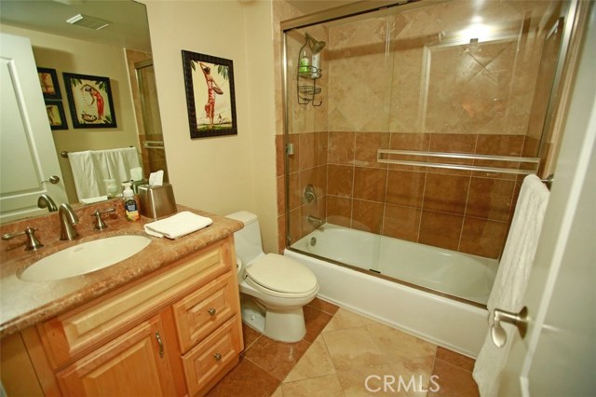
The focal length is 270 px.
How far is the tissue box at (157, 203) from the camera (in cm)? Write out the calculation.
Endpoints: (138, 202), (176, 202)
True size ≈ 19.5 cm
Size in pixels = 176 - 138 = 38 px
Depth = focal length * true size / size in pixels = 270 * 19.5 / 38 = 138.6 cm
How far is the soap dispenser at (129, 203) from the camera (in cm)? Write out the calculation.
Endpoints: (126, 181), (133, 221)
True size ≈ 19.9 cm
Size in pixels = sqrt((133 - 126)^2 + (221 - 181)^2) = 41 px
Depth = focal length * true size / size in pixels = 270 * 19.9 / 41 = 131.0 cm
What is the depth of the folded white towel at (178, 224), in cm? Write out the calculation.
Endpoints: (143, 227), (212, 221)
True size ≈ 32.0 cm
Size in pixels = sqrt((212 - 143)^2 + (227 - 221)^2) = 69 px
Depth = focal length * true size / size in pixels = 270 * 32.0 / 69 = 125.2 cm
